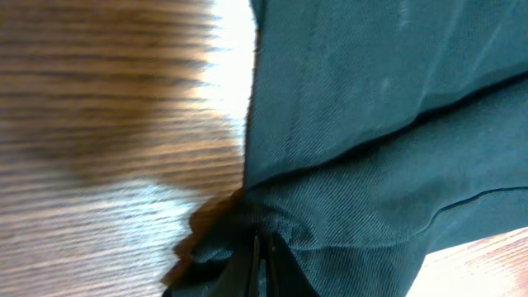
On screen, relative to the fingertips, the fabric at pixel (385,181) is higher.
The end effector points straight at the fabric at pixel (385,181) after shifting 0.048m to the right and 0.015m up.
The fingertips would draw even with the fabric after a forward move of 0.018m.
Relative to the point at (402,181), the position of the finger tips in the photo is lower.
